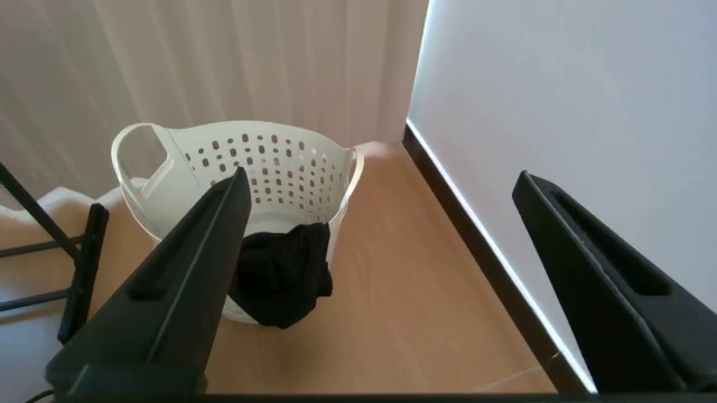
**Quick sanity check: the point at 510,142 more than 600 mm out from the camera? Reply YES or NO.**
YES

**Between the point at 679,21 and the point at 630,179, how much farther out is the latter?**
about 97 mm

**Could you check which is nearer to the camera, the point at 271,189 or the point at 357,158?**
the point at 357,158

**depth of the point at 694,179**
about 468 mm

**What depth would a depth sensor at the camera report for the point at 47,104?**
about 825 mm

